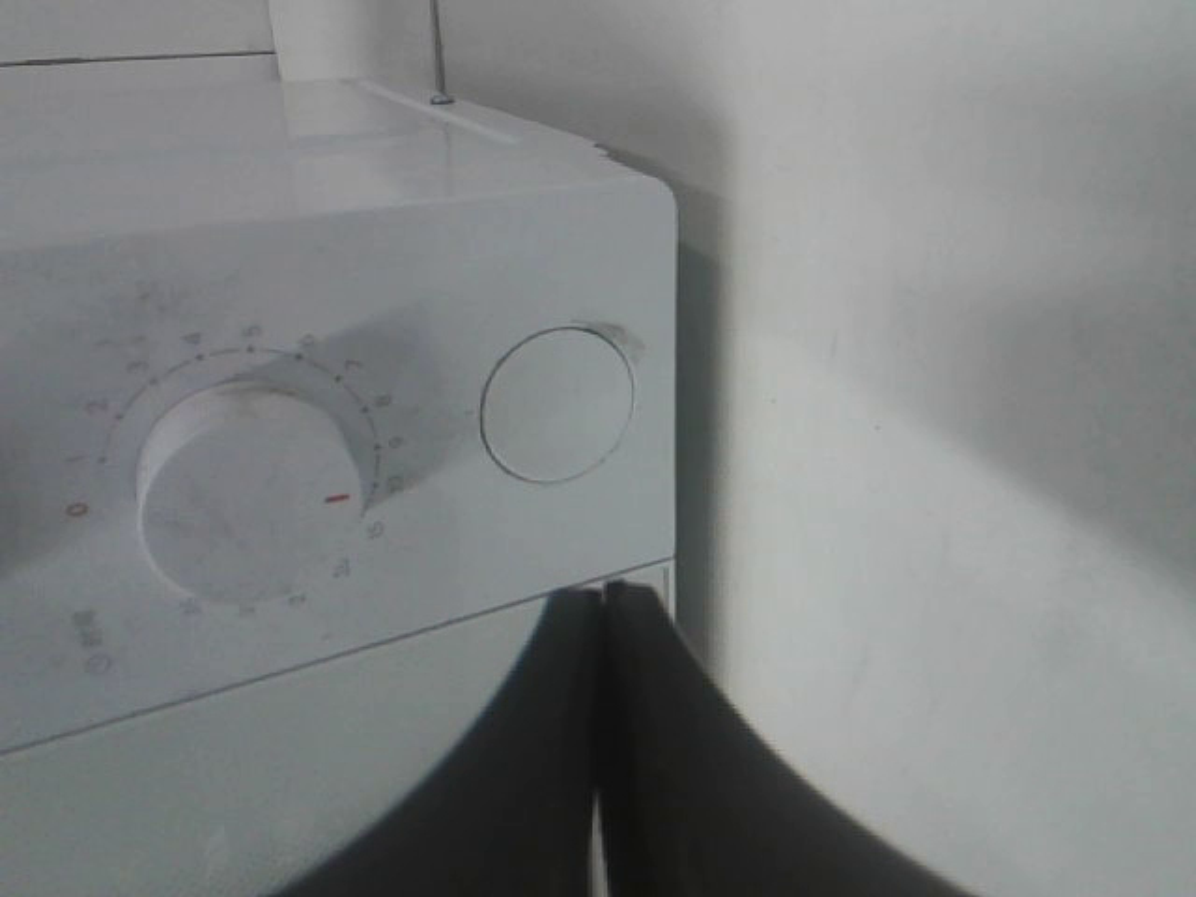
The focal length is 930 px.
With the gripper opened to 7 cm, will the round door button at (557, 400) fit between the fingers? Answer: Yes.
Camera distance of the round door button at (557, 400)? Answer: The round door button at (557, 400) sits 20.0 cm from the camera.
